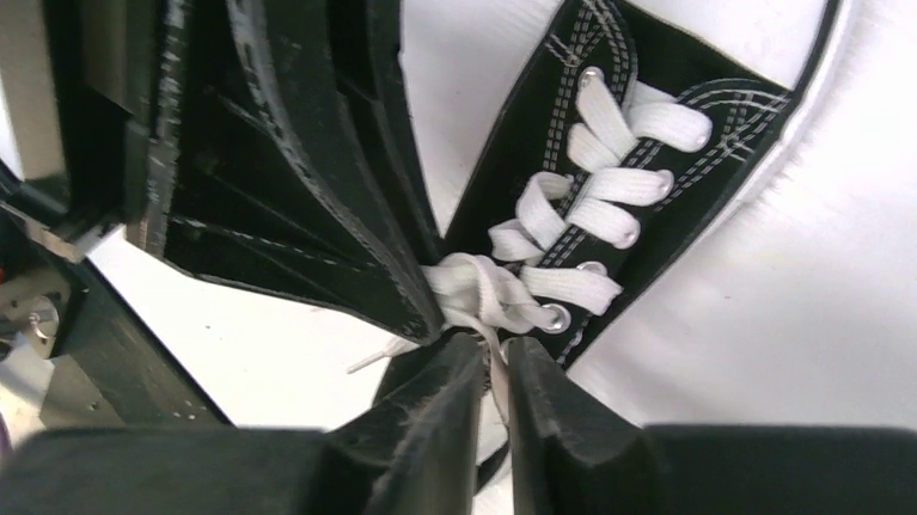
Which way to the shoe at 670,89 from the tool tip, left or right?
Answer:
right
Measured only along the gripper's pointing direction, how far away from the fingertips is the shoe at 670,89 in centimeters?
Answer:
about 5 cm
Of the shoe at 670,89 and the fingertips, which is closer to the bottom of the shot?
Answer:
the fingertips
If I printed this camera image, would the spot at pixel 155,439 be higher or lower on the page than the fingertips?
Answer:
lower
